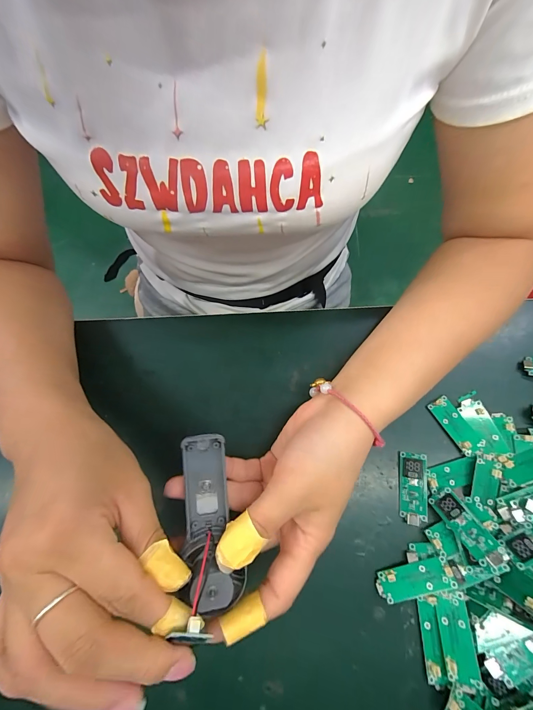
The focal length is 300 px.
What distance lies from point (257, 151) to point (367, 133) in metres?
0.06

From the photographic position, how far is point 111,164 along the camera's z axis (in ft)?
0.57

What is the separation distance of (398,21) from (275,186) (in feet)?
0.28

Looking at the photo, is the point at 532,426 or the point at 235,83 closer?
the point at 235,83

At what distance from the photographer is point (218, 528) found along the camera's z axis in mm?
176

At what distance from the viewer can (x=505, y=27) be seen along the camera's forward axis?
14.3 centimetres

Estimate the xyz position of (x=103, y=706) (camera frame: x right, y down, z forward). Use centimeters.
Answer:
(-6.5, 14.1, 12.2)

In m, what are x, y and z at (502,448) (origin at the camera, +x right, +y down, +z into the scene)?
(0.186, 0.074, 0.238)

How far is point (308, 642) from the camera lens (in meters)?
0.21

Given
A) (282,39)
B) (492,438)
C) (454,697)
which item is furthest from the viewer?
(492,438)

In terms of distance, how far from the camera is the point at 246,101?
6.24 inches

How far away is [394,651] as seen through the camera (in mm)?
205

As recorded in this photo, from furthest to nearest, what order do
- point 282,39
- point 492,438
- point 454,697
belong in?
point 492,438 → point 454,697 → point 282,39

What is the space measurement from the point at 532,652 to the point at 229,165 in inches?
13.28

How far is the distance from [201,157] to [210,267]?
0.15 m

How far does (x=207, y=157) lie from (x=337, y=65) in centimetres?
7.8

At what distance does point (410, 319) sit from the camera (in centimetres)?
21.9

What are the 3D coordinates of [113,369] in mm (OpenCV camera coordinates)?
(-136, 13, 269)

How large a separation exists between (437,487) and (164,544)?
20.0 cm

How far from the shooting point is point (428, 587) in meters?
0.20

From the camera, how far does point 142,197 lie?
7.46 inches

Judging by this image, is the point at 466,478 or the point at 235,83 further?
the point at 466,478

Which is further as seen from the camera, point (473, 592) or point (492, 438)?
point (492, 438)
